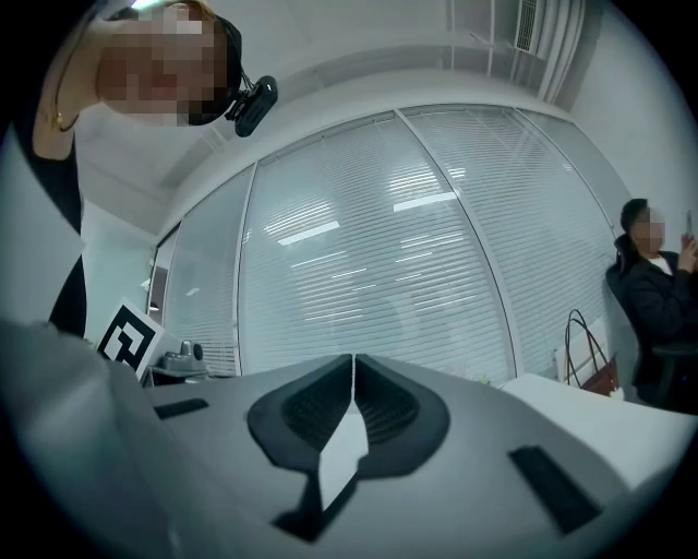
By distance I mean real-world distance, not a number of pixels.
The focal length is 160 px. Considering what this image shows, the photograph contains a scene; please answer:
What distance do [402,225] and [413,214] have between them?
0.066 m

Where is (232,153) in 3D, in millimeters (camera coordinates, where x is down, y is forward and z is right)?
(-1197, 1183, -1178)

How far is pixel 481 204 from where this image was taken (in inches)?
20.86

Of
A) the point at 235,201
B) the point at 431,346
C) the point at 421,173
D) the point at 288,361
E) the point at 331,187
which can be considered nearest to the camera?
the point at 431,346

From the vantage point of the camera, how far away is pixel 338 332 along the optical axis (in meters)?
0.549

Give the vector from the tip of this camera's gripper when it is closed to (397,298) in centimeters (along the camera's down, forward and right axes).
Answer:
(2.5, 43.2, 15.7)

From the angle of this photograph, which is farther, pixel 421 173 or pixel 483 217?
pixel 421 173

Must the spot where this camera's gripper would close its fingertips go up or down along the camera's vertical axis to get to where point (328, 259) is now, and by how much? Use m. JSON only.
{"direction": "up", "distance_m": 0.115}

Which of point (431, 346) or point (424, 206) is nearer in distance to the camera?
point (431, 346)

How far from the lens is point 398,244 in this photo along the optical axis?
58.4 cm

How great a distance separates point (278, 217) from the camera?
2.475 ft

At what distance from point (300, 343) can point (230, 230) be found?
78.1cm

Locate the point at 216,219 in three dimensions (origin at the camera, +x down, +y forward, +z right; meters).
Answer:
(-0.380, 0.911, -0.936)

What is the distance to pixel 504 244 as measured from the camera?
0.471 metres

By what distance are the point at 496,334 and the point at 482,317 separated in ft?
0.263

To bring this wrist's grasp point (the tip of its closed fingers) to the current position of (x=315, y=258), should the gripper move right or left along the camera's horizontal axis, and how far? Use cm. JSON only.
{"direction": "left", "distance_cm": 14.0}

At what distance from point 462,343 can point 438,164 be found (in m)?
0.746

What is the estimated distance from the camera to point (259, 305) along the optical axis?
0.647 m

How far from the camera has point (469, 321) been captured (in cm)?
46.3

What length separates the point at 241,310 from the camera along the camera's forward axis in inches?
25.99

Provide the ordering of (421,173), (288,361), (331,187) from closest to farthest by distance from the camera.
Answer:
(288,361) → (421,173) → (331,187)

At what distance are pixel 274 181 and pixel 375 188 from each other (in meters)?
0.623

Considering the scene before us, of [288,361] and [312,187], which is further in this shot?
[312,187]

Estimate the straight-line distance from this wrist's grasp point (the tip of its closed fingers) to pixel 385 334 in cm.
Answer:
44.9

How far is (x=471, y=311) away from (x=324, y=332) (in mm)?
506

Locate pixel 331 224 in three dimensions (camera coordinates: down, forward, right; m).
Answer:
(-0.214, 0.671, -0.091)

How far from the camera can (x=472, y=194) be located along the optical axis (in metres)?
0.549
